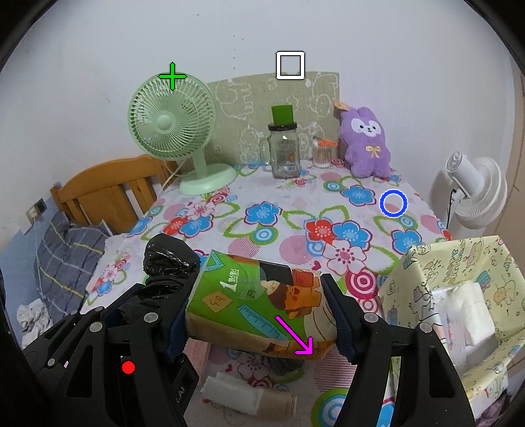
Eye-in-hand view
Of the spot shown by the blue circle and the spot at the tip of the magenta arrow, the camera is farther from the spot shown by the blue circle.
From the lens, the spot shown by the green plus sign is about 12 in away.
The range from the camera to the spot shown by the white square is 17 in.
